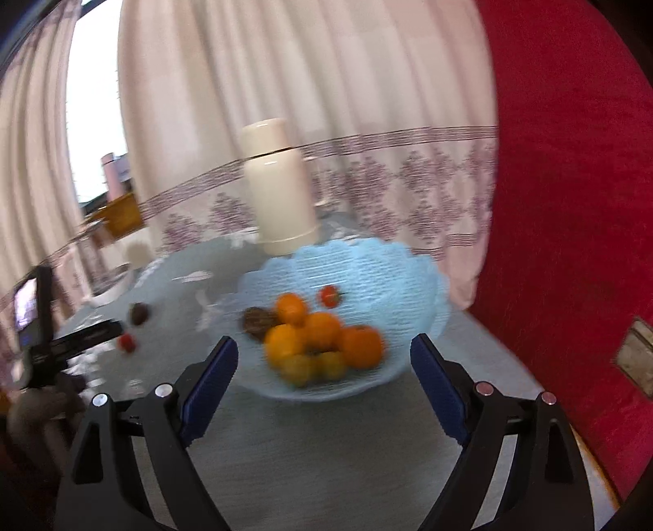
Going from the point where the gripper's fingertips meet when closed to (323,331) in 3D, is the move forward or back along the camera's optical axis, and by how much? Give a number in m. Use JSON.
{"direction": "forward", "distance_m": 0.083}

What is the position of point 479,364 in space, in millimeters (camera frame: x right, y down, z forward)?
(130, 80, 171)

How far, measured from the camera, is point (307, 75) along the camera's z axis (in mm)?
541

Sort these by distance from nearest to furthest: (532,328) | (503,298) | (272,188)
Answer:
(272,188)
(532,328)
(503,298)

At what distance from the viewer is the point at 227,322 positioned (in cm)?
23.2

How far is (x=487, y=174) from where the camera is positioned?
0.80m

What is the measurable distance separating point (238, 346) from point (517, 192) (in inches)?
40.22

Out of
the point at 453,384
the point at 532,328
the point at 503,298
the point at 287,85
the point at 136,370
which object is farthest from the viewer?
the point at 503,298

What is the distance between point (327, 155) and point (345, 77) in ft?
0.77

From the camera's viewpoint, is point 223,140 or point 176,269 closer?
point 176,269

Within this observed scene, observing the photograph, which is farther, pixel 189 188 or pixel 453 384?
pixel 189 188

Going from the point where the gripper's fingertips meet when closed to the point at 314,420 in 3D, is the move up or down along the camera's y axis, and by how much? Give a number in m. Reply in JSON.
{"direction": "down", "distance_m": 0.078}

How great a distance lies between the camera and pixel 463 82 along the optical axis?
61.5 centimetres

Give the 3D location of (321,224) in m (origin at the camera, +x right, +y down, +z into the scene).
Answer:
(-0.005, -0.098, 0.545)

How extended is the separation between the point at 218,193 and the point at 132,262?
0.39 meters

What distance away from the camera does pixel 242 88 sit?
20.79 inches

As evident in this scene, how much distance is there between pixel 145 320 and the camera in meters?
0.34

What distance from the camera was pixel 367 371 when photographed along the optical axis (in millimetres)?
190

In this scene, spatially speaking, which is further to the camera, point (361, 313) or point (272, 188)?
point (272, 188)

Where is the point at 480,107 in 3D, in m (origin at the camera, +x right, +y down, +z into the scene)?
(0.598, -0.618, 0.672)

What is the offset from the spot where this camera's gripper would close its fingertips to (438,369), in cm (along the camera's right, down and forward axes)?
(4.1, 0.1, -4.8)

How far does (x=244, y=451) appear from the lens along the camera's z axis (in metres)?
0.15

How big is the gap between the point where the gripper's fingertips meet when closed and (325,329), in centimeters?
8.5

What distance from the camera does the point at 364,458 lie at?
127 mm

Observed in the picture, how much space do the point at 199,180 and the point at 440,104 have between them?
787 millimetres

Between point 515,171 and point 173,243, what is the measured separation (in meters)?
1.20

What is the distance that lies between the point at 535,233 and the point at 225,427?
3.315 feet
